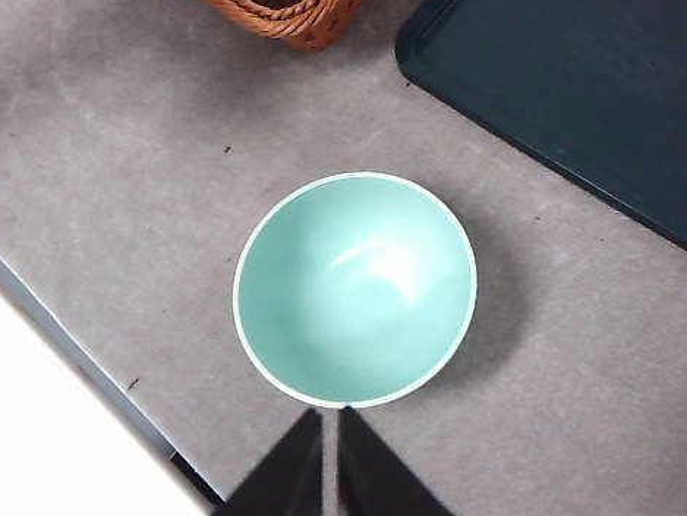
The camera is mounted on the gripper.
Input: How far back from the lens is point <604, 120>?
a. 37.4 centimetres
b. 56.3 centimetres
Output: a
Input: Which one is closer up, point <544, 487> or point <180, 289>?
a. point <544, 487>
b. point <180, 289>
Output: a
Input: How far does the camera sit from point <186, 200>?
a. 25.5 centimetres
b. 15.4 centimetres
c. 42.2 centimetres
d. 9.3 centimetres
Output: c
